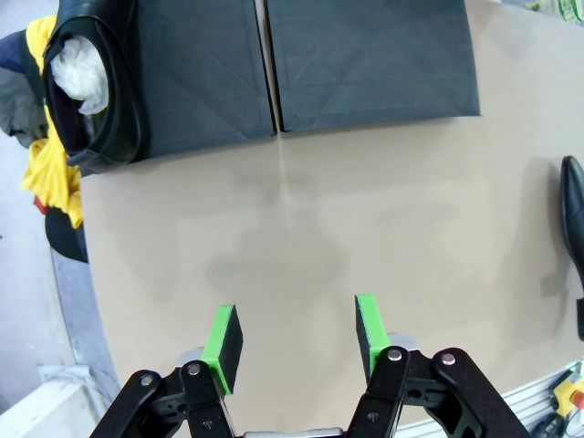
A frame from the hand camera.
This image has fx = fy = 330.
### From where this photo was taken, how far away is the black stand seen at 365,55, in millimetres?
I'd say 288 millimetres.

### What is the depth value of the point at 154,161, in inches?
Depth: 14.3 inches.

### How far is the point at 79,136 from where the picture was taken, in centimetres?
Looks like 24.6 centimetres.

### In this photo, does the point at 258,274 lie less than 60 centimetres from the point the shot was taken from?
Yes.

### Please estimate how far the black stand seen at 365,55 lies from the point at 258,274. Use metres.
It's about 0.260 metres.

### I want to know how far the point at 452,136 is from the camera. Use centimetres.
That's 36.8 centimetres.

